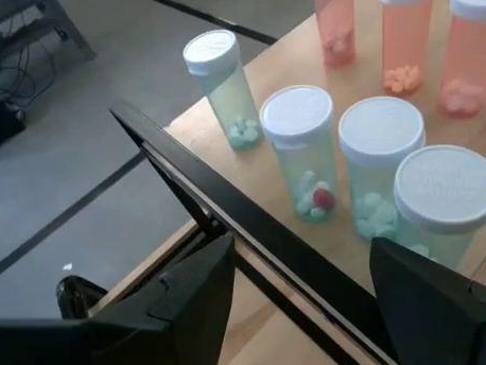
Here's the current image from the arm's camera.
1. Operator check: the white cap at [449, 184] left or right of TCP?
Right
